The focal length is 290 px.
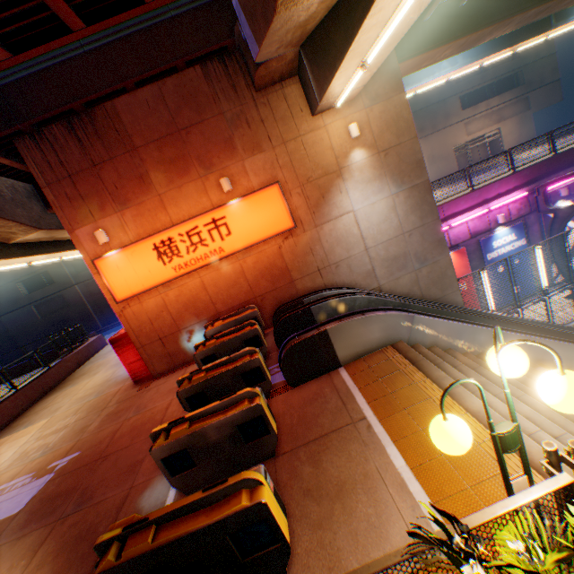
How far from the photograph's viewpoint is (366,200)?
33.9ft

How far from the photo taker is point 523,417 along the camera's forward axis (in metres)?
4.11

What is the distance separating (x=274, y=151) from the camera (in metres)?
9.66

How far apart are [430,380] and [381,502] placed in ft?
7.61

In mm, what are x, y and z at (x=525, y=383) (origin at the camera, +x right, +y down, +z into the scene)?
(4764, 1929, 5742)

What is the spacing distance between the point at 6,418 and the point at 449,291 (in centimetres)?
1962

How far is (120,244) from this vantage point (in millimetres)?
9703

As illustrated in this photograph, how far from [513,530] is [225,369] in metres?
5.29

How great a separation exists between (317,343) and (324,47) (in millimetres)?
7008

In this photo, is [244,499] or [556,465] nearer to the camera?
[556,465]

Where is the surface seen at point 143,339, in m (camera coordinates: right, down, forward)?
(-5.21, 1.91, 10.45)

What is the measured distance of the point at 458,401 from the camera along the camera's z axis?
4.50 m

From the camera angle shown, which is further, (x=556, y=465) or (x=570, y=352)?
(x=570, y=352)

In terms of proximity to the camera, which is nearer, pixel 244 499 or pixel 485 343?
pixel 244 499

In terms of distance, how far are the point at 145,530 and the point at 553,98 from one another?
53.7m

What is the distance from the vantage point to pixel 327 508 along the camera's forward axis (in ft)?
12.3

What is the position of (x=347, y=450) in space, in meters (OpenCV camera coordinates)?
(0.94, 2.54, 4.46)

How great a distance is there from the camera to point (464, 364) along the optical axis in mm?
6199

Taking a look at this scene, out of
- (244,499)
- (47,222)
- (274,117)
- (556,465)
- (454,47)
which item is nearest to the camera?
(556,465)

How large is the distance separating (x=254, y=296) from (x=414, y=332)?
5760 mm

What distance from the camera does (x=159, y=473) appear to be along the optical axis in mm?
5715

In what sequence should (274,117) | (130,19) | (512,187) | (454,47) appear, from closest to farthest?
1. (130,19)
2. (274,117)
3. (454,47)
4. (512,187)

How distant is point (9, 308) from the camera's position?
3275 cm
